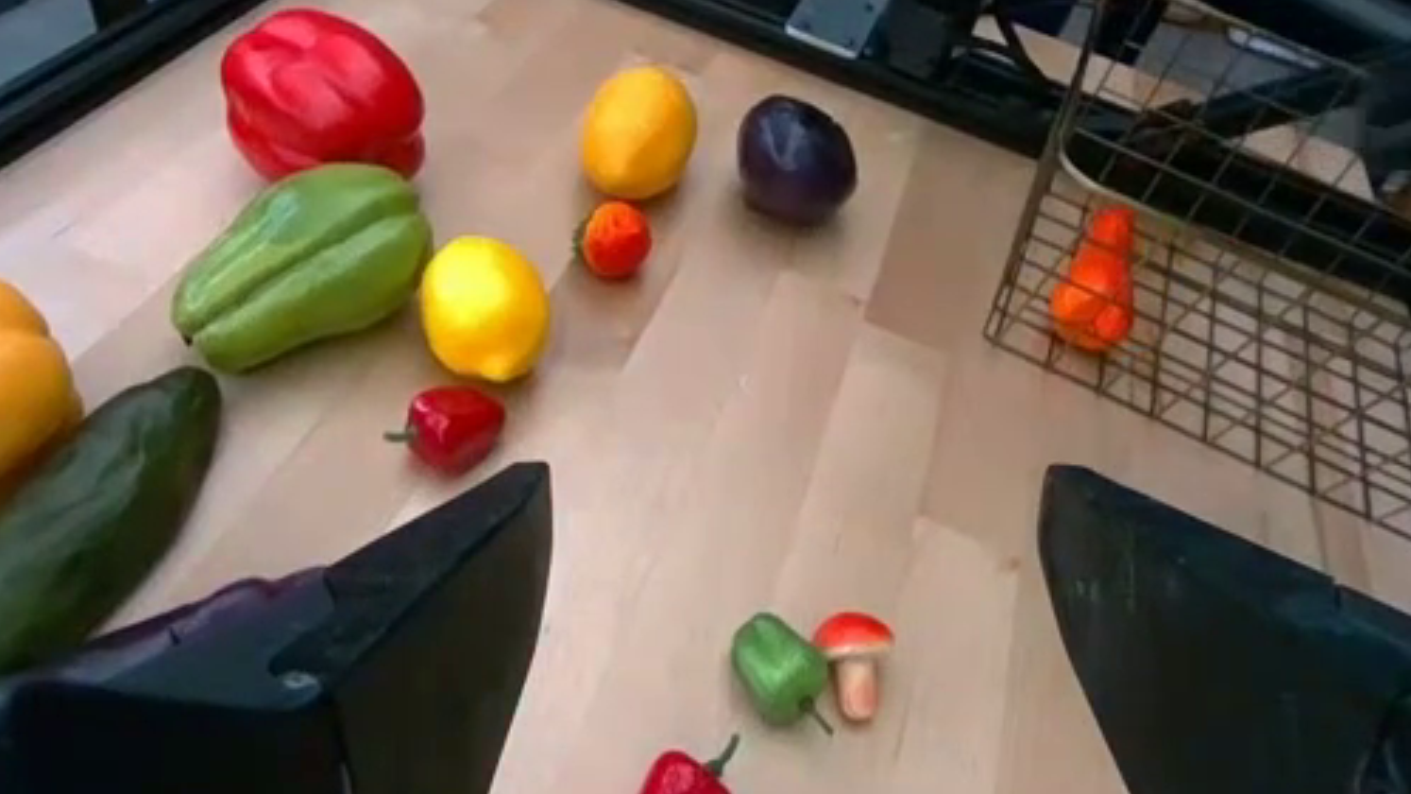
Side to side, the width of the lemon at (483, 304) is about 5.0 cm.
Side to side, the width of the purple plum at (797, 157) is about 6.0 cm.
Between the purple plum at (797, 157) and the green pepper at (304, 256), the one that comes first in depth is the green pepper.
